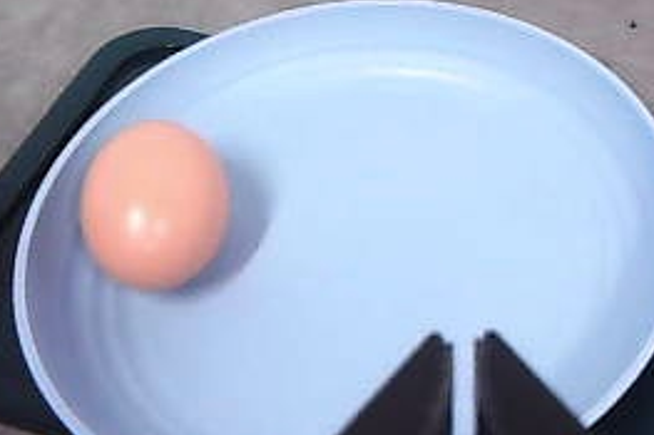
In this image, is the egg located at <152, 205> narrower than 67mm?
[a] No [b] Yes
b
